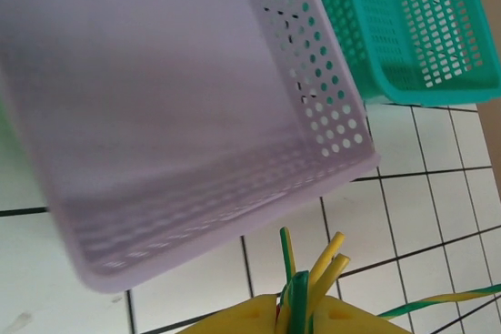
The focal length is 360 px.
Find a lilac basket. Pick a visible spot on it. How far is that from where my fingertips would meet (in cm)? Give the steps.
Where the fingertips would meet: pixel (294, 314), depth ≈ 9.4 cm
Lilac basket: pixel (180, 98), depth ≈ 31.6 cm
Forward = object depth - fingertip depth = 31.6 - 9.4 = 22.2 cm
Right of the fingertips ≈ -9.7 cm
Down from the fingertips ≈ -10.8 cm
Total distance = sqrt(forward^2 + right^2 + down^2) = sqrt(22.2^2 + (-9.7)^2 + (-10.8)^2) = 26.5 cm
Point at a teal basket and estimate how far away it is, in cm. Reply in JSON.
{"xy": [409, 21], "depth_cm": 52.6}
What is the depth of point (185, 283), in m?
0.29
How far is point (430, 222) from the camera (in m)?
0.48
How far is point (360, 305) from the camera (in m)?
0.39
